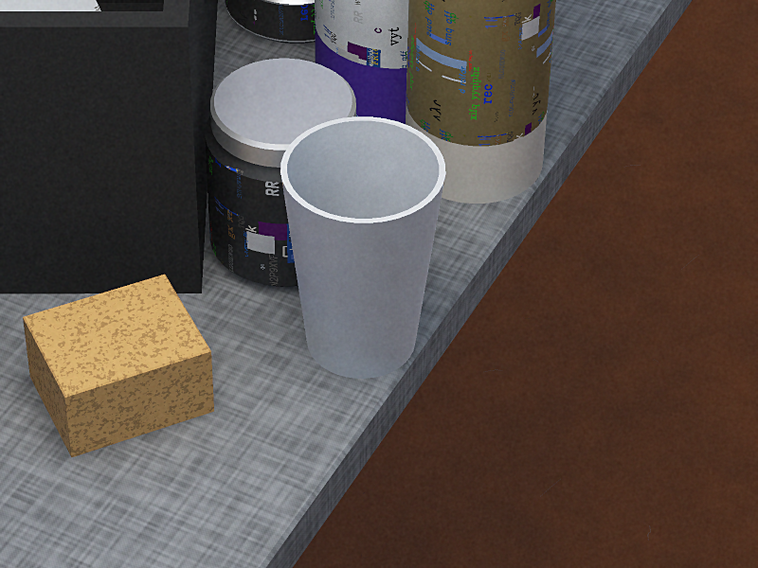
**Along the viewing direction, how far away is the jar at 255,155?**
Approximately 1157 millimetres

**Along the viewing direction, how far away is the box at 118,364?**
Approximately 1114 millimetres

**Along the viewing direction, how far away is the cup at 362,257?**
Approximately 1102 millimetres

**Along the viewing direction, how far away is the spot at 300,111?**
Approximately 1171 millimetres

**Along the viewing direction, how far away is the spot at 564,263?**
Approximately 2577 millimetres

